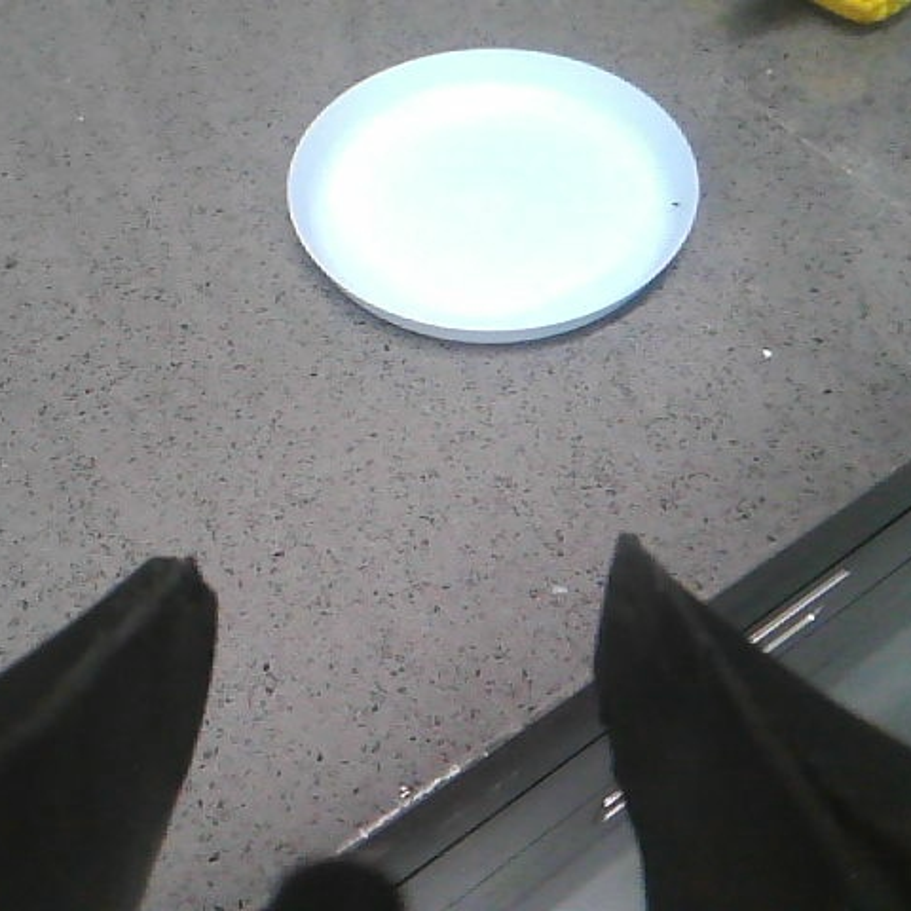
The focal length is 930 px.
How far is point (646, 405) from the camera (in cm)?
36.5
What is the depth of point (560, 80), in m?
0.461
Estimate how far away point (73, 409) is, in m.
0.378
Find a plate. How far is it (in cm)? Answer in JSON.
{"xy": [486, 194], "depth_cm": 43.1}
